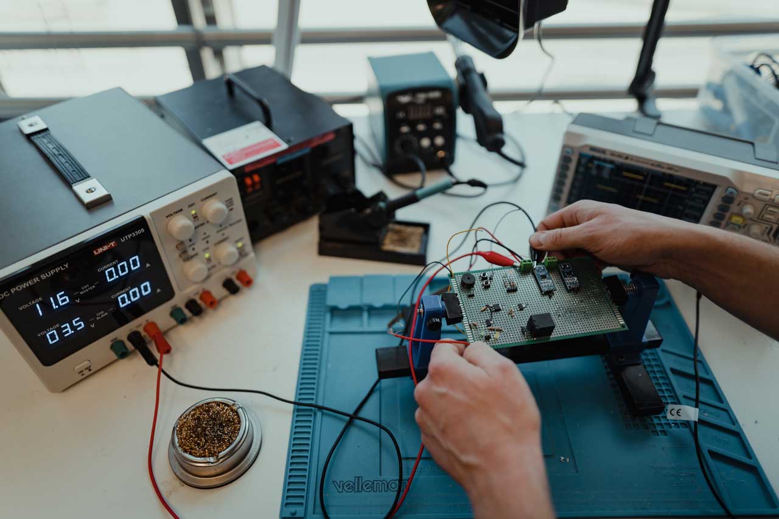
The real-world width of the metal tin holder is close to 8 cm.
In this image, the depth of the metal tin holder is roughly 61 cm.
As the crow flies, the metal tin holder at (x=224, y=459) to the green prototype pcb at (x=536, y=303) is 31 cm.
Measured along its longest side, the green prototype pcb is about 14 cm.
